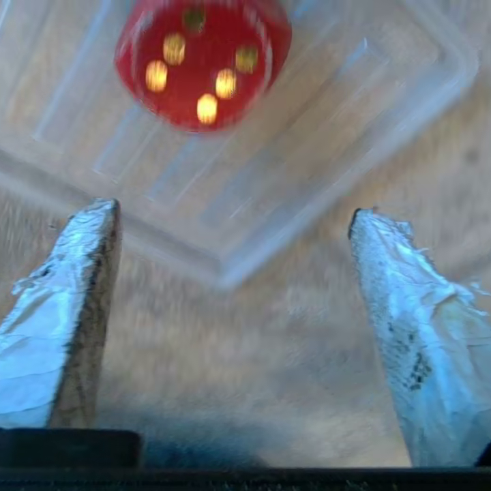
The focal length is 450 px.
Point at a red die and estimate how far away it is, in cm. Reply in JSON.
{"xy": [202, 62], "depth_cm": 14.2}
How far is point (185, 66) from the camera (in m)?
0.14
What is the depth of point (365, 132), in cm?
21.4
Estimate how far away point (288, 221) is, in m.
0.25
